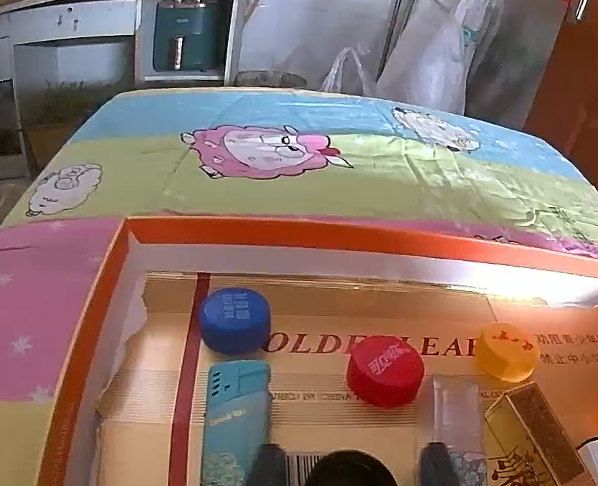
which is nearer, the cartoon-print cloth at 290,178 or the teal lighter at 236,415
Closer: the teal lighter
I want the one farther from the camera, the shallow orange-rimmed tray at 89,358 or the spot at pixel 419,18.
The spot at pixel 419,18 is the farther one.
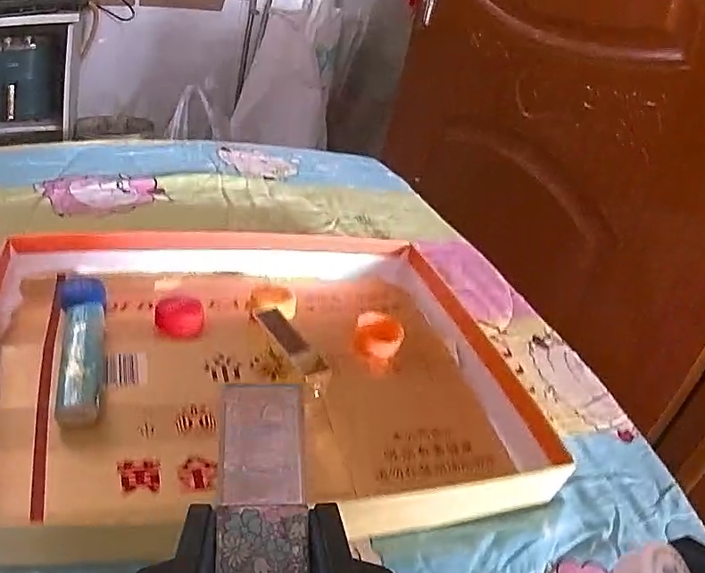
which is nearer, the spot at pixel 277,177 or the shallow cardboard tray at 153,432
Closer: the shallow cardboard tray at 153,432
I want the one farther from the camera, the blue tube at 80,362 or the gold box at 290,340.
The gold box is the farther one.
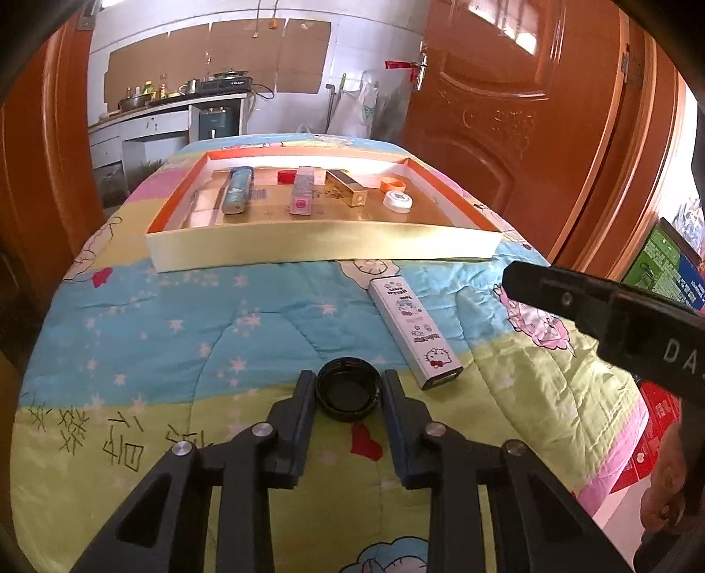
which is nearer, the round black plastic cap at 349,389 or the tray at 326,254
Closer: the round black plastic cap
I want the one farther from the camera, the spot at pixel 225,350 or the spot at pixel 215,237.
The spot at pixel 215,237 is the farther one.
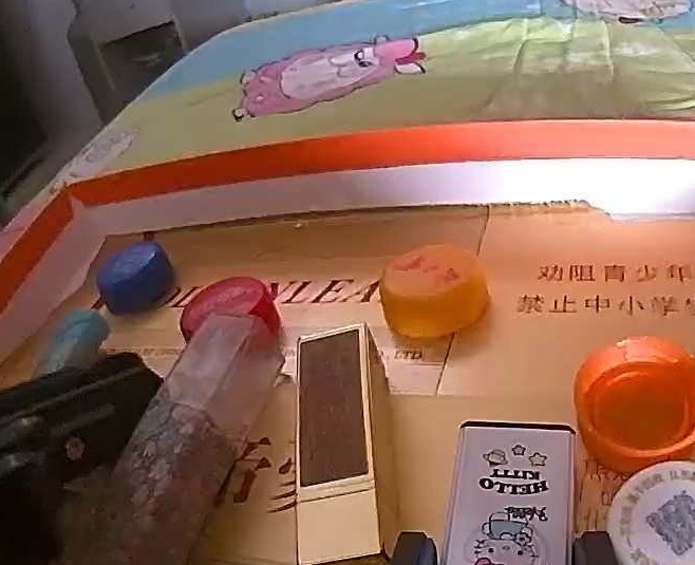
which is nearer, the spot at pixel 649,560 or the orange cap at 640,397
Closer: the spot at pixel 649,560
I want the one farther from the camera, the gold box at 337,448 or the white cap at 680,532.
The gold box is the farther one.
